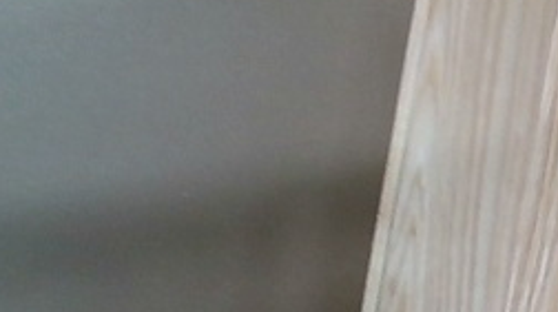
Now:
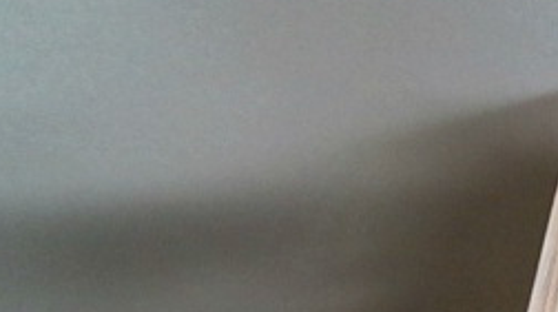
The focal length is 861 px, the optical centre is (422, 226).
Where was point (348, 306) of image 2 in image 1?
[136, 179]
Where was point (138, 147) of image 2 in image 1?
out of view
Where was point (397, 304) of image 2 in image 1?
[196, 176]
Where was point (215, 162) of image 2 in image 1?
out of view
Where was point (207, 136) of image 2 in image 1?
out of view
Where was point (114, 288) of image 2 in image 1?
out of view
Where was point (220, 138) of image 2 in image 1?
out of view
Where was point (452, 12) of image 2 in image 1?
out of view
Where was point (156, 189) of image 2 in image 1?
out of view
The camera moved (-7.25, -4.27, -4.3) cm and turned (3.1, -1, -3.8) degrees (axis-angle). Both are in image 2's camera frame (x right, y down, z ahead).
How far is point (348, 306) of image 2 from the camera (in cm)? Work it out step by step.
In image 1: (136, 179)
Lens distortion: small
Without the rotation = (136, 179) rotated by (-3.1, 1, 3.8) degrees = (155, 208)
Shift in x = 155 - 348 = -193 px
Pixels from centre = 155 - 422 = -267 px
Depth = (focal length * move right - pixels from centre * move ahead) / shift = (861 * (-7.25) - (-267) * (-4.3)) / (-193) = (-6242.25 - 1148.1) / (-193) = -7390.35 / (-193) = 38.3 cm
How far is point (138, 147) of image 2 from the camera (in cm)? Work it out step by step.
In image 1: out of view, so can't triangulate
Estimated depth: about 33.2 cm
